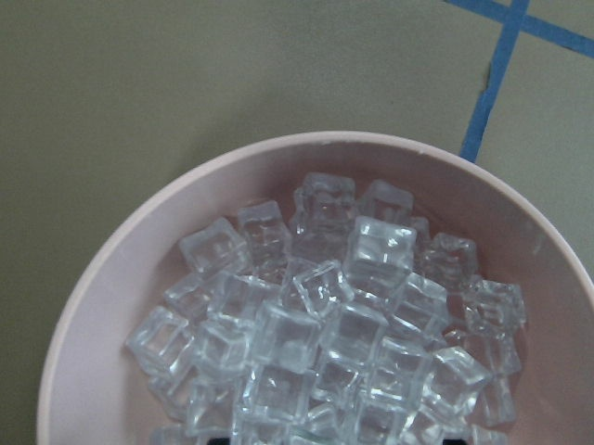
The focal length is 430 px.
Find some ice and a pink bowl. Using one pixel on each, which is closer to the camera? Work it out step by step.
Ice: at (213, 249), depth ≈ 19.2 cm
Pink bowl: at (96, 400), depth ≈ 16.8 cm
Comparison: 16.8 < 19.2
Closer to the camera: pink bowl
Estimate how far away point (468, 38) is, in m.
0.244
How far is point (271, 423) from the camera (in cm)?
17.8
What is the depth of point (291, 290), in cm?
18.6
